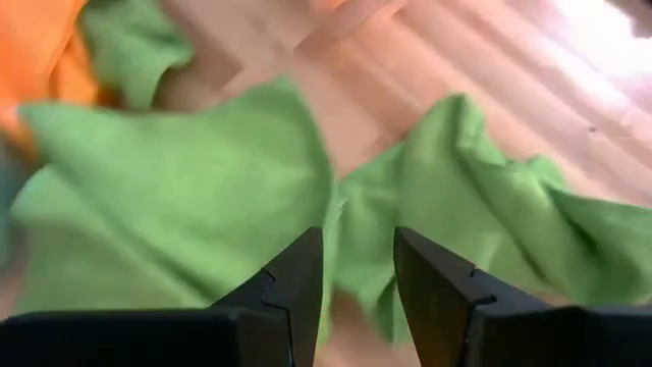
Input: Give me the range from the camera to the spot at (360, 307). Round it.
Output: 27 centimetres
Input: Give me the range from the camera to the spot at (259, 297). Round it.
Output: 6 centimetres
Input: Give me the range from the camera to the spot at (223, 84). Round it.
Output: 31 centimetres
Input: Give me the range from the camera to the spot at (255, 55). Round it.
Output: 31 centimetres
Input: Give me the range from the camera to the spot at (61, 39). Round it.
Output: 26 centimetres
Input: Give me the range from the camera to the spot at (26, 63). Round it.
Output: 26 centimetres
